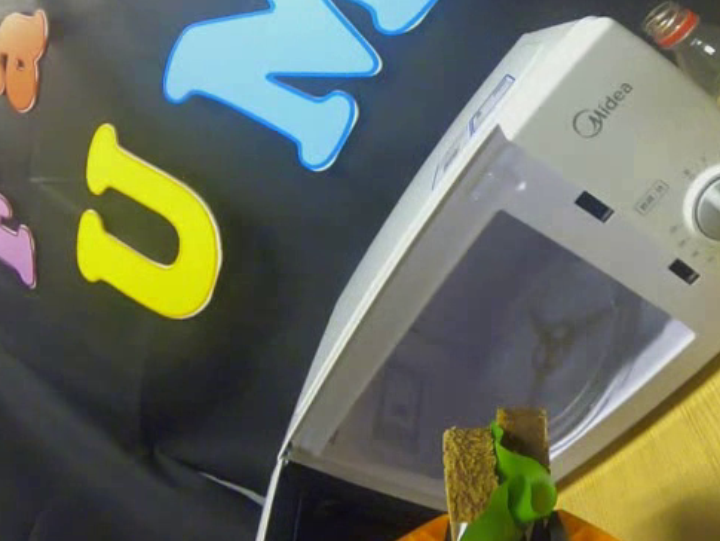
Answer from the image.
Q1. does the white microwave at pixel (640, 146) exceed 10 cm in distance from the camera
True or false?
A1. True

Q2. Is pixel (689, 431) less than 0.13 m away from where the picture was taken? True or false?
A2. False

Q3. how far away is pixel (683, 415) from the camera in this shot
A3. Its depth is about 0.272 m.

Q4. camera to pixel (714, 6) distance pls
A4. It's 0.366 m away.

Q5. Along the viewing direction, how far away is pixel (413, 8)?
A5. Close to 0.469 m.

